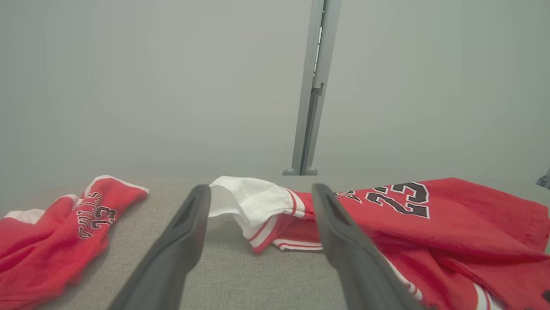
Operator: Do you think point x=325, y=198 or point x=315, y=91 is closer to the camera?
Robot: point x=325, y=198
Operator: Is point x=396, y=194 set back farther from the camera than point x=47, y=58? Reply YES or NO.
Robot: NO
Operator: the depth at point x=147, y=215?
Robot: ~0.322 m
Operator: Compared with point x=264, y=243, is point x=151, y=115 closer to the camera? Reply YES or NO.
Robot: NO
